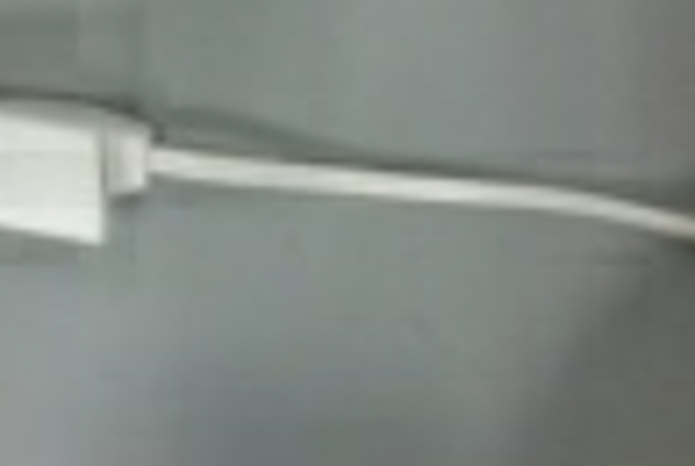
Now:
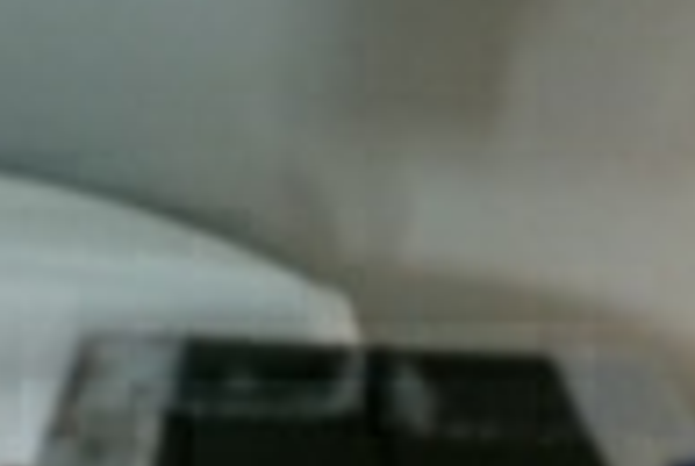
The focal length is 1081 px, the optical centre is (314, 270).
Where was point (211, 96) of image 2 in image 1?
[99, 67]
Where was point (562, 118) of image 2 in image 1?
[194, 61]
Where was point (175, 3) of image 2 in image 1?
[86, 44]
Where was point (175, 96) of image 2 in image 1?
[90, 68]
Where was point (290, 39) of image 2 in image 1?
[117, 49]
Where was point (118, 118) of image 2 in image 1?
[75, 76]
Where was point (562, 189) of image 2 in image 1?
[200, 81]
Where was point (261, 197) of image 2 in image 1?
[118, 93]
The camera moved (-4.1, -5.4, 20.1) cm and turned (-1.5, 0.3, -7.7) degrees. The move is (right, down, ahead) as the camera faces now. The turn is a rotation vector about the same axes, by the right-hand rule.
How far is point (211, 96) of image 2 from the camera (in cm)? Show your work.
In image 1: (99, 67)
Lens distortion: small
Without the rotation = (99, 67) rotated by (1.5, -0.3, 7.7) degrees = (123, 10)
Disparity in x = 123 − 211 = -88 px
Pixels from centre = 123 − 314 = -191 px
Depth = (focal length × move right − pixels from centre × move ahead) / disparity = (1081 × (-4.1) − (-191) × 20.1) / (-88) = (-4432.1 − (-3839.1)) / (-88) = -593 / (-88) = 6.7 cm
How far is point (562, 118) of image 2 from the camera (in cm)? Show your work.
In image 1: (194, 61)
Lens distortion: small
Without the rotation = (194, 61) rotated by (1.5, -0.3, 7.7) degrees = (219, 17)
Disparity in x = 219 − 562 = -343 px
Pixels from centre = 219 − 314 = -95 px
Depth = (focal length × move right − pixels from centre × move ahead) / disparity = (1081 × (-4.1) − (-95) × 20.1) / (-343) = (-4432.1 − (-1909.5)) / (-343) = -2522.6 / (-343) = 7.4 cm
